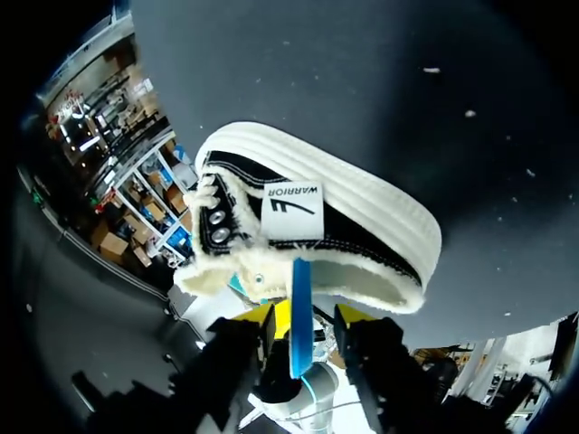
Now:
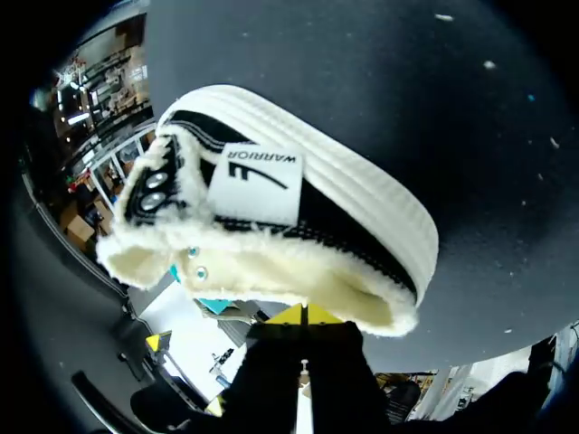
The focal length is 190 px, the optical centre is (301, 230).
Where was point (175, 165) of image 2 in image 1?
[228, 203]
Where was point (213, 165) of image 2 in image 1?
[259, 200]
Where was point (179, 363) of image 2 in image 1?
hidden
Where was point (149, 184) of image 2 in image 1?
[212, 221]
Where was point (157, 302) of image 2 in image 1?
[199, 300]
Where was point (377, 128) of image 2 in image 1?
[379, 155]
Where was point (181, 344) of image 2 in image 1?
hidden
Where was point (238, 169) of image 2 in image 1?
[278, 204]
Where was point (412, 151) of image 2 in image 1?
[408, 171]
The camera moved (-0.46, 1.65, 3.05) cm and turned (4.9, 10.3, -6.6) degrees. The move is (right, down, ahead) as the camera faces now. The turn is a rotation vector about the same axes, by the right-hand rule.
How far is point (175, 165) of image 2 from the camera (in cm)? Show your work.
Match in image 1: (228, 203)
Lens distortion: too large to triangulate
Depth by eye ≈ 7.5 cm
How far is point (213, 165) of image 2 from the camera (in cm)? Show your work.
Match in image 1: (259, 200)
Lens distortion: too large to triangulate
Depth by eye ≈ 7.6 cm
